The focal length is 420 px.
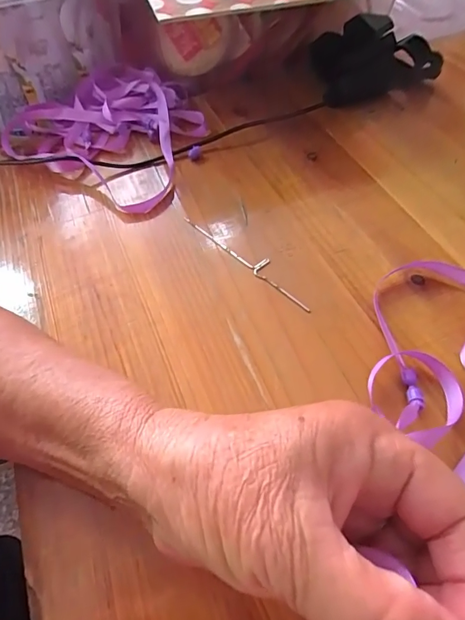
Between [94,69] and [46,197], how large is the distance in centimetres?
17.6

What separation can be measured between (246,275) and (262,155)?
0.140 m

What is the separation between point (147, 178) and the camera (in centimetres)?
35.8

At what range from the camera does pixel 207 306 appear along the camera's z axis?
28.0cm

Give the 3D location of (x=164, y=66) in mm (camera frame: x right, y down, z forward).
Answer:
(-72, -257, 446)

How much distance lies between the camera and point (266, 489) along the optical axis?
123 millimetres

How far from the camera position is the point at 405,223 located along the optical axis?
309 mm

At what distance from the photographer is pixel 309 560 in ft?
0.367

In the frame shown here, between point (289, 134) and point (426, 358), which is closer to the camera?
point (426, 358)

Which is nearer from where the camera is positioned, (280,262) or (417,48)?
(280,262)

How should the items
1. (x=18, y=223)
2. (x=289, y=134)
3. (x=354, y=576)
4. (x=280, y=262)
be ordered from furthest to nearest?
1. (x=289, y=134)
2. (x=18, y=223)
3. (x=280, y=262)
4. (x=354, y=576)

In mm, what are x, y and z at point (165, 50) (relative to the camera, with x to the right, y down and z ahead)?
(-68, -263, 427)

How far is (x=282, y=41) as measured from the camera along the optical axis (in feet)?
1.520

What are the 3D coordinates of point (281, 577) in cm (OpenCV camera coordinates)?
(1.3, 7.1, 11.2)

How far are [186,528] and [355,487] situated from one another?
53 millimetres

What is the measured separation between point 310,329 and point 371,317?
0.040m

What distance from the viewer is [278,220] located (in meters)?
0.322

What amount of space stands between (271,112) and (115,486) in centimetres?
36.4

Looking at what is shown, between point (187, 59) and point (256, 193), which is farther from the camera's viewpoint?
point (187, 59)

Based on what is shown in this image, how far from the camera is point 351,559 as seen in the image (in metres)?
0.114

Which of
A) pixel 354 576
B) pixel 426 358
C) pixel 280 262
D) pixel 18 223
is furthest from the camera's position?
pixel 18 223

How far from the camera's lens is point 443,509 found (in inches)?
5.08

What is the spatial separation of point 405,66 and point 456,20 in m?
0.320
